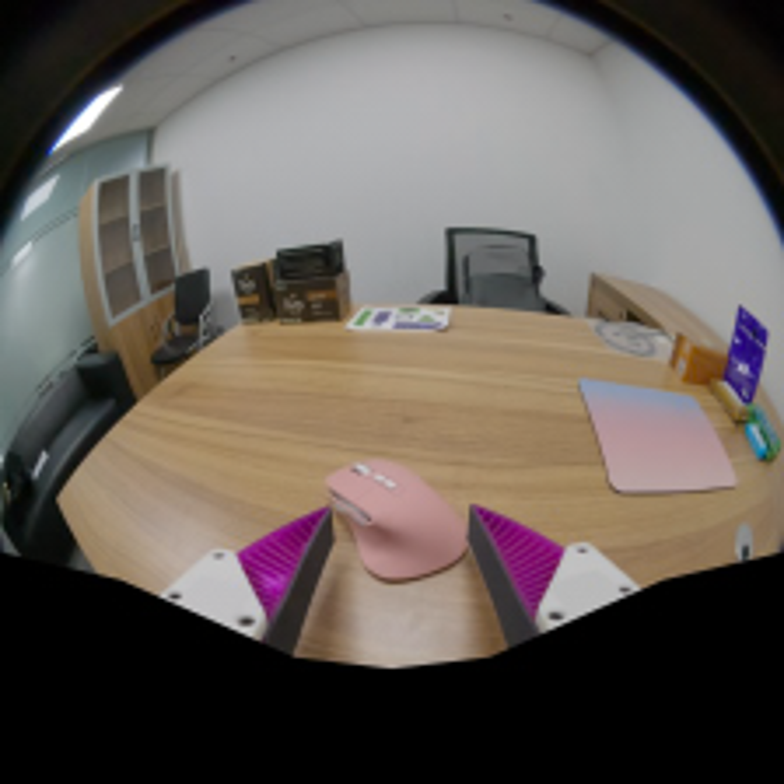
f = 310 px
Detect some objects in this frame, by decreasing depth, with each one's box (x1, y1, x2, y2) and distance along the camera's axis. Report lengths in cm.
1. black office chair: [150, 270, 224, 378]; 199.5 cm
2. black office chair: [420, 228, 570, 315]; 113.1 cm
3. brown cardboard box: [231, 259, 276, 322]; 62.9 cm
4. white printed paper: [346, 308, 452, 332]; 61.9 cm
5. brown cardboard box: [273, 270, 350, 326]; 60.8 cm
6. pink computer mouse: [326, 458, 469, 581]; 19.3 cm

